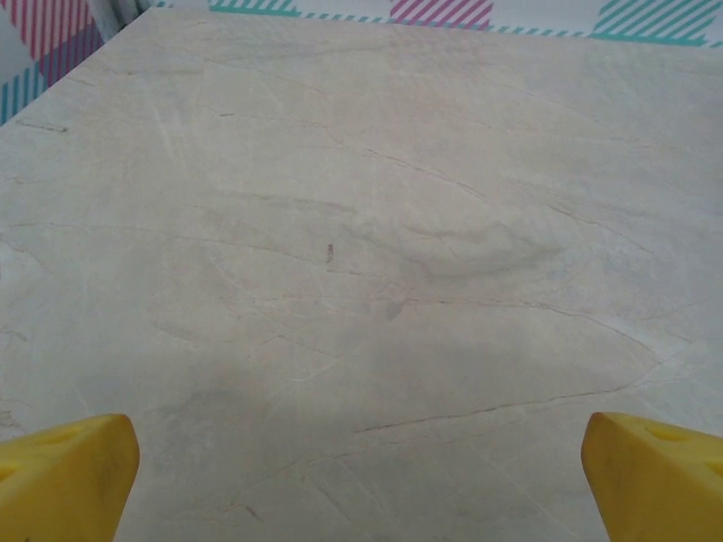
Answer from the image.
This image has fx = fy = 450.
Relative to the camera, the spot at (249, 212) sits at a depth of 219 millimetres.
The camera's distance to the spot at (552, 111) comes out to 280 millimetres.
The camera's distance to the spot at (244, 297) comes out to 186 millimetres.
The 3D distance between the spot at (375, 276) and the spot at (455, 444) comes to 77 millimetres.
The spot at (244, 297) and the spot at (399, 381) sit about 73 millimetres from each other.
The vector from the spot at (249, 212) to the spot at (552, 111) has a length of 202 millimetres.
